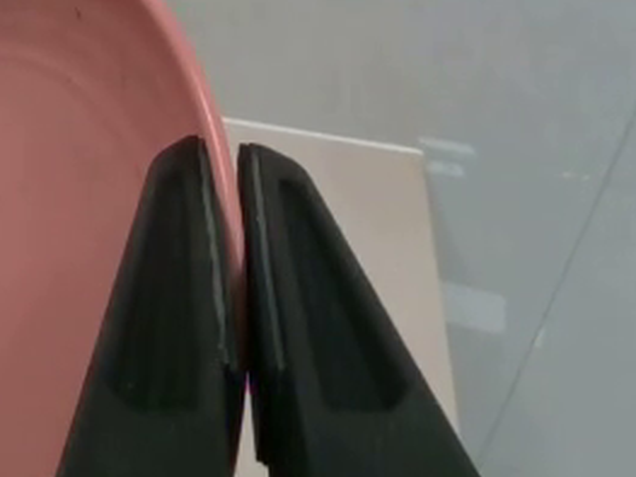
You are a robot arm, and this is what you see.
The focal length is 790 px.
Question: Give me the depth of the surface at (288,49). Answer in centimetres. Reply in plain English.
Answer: The depth is 73.7 cm.

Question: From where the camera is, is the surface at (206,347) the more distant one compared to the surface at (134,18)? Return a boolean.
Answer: false

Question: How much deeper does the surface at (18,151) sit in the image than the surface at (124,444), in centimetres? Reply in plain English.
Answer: 8.8 cm.

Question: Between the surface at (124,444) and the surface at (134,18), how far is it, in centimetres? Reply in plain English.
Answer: About 9.2 cm.

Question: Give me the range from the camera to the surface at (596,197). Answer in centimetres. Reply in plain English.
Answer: Around 82.7 cm.

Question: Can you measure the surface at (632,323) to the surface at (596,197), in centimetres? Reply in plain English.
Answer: Approximately 16.9 cm.

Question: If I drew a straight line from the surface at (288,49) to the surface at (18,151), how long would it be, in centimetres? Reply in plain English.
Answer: Just about 59.5 cm.

